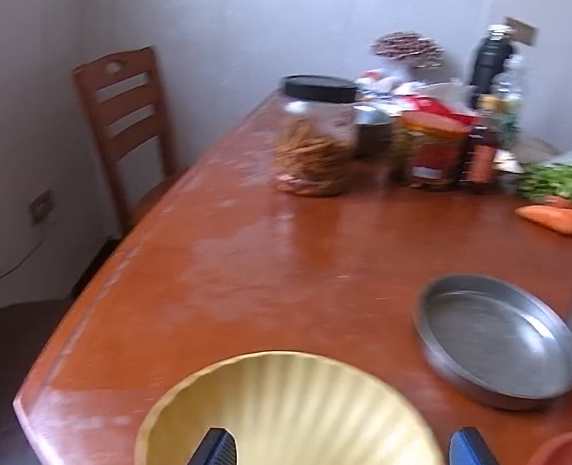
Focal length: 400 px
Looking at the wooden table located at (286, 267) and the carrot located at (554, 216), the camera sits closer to the wooden table.
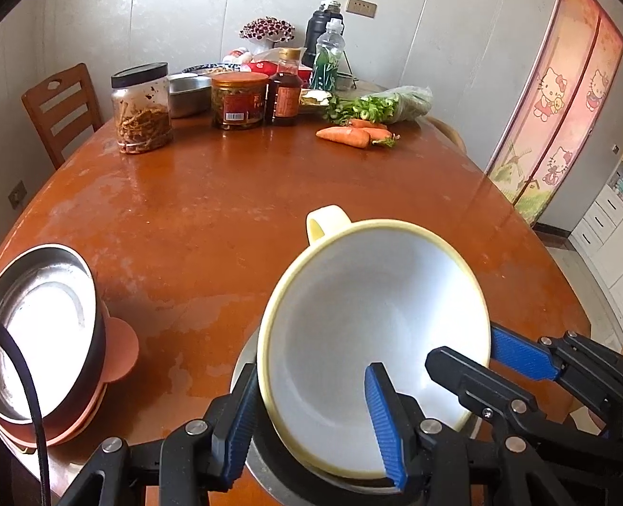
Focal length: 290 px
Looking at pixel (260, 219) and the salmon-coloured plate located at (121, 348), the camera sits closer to the salmon-coloured plate located at (121, 348).
